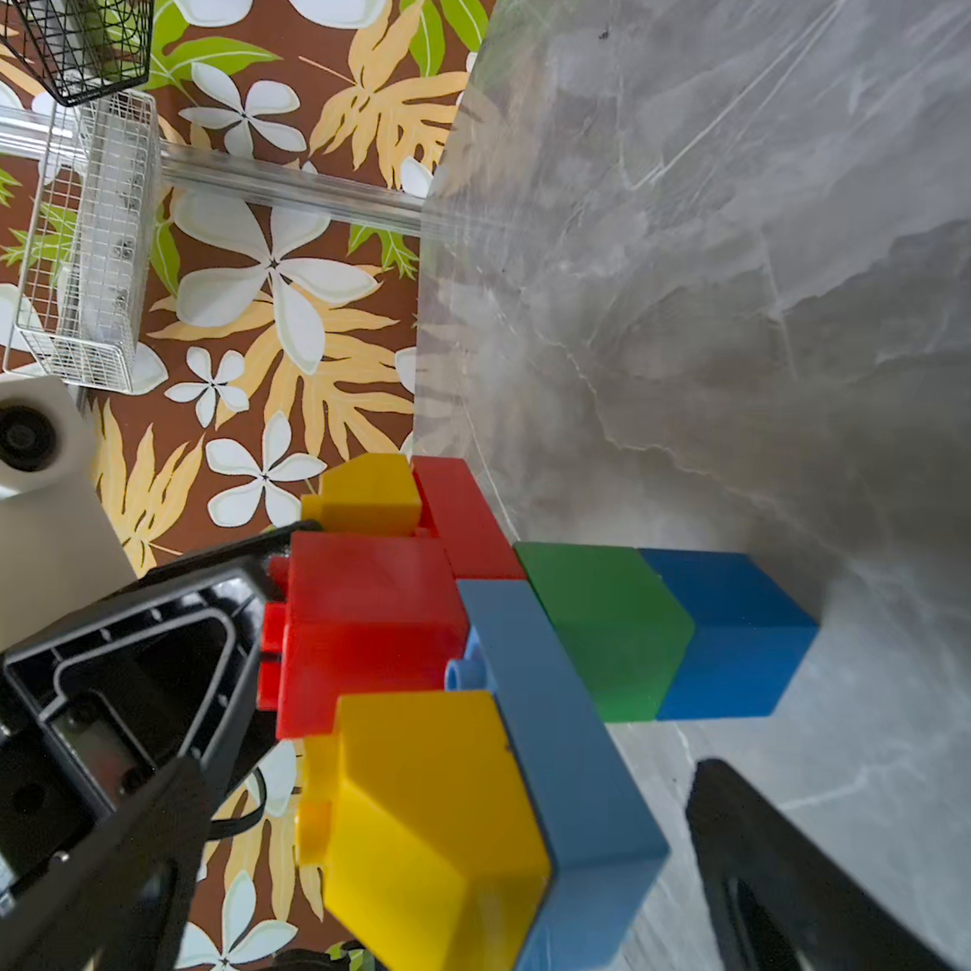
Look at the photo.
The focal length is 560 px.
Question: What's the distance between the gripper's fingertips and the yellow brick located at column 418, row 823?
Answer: Distance is 15 mm.

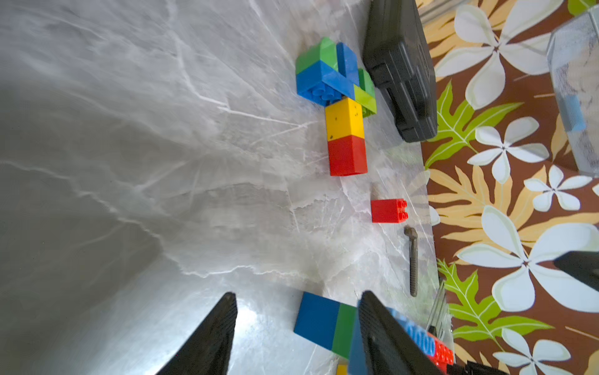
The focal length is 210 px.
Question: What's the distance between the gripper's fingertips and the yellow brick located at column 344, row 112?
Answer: Distance is 193 mm.

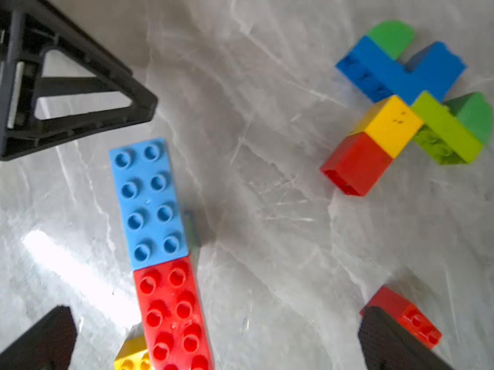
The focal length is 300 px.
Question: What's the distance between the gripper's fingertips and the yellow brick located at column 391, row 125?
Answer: Distance is 213 mm.

